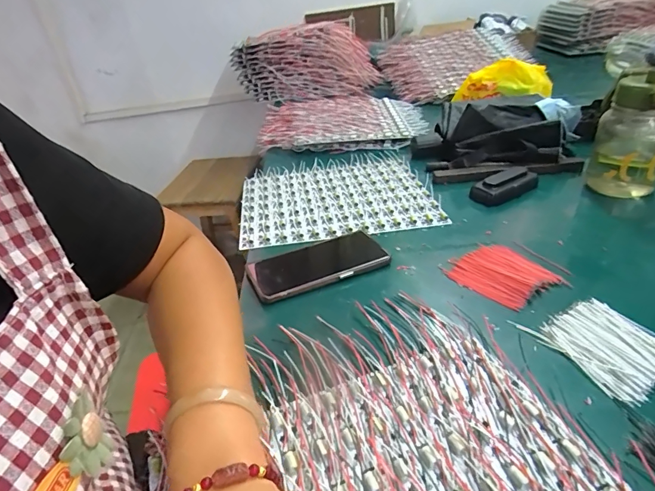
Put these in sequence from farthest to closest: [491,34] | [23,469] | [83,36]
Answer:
[83,36] > [491,34] > [23,469]

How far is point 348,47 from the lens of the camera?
1168 millimetres

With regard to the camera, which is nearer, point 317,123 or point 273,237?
point 273,237

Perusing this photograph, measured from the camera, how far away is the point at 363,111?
0.944 meters

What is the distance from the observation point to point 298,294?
448mm

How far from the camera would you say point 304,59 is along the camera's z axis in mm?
1159

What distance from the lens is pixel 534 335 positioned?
37.9 cm

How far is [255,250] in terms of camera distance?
0.545 metres

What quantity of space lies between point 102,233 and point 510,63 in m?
0.826

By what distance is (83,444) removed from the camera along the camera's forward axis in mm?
179

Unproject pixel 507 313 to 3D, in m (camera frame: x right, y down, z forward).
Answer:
(0.179, 0.068, 0.407)

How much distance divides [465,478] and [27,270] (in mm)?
287

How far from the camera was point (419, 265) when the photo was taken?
0.489m

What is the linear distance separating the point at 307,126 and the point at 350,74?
402mm

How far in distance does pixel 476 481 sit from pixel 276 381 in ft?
0.536

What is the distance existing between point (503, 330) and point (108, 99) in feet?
4.794

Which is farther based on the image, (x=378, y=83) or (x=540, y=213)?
(x=378, y=83)

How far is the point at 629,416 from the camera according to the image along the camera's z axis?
303mm

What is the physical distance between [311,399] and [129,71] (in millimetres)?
1401

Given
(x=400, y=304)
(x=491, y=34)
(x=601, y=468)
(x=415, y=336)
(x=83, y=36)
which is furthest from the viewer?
(x=83, y=36)

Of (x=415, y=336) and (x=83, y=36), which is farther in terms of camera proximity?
(x=83, y=36)

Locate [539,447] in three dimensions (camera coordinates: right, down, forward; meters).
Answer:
(0.148, 0.141, 0.286)

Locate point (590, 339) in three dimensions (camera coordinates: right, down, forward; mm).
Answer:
(230, 83, 360)
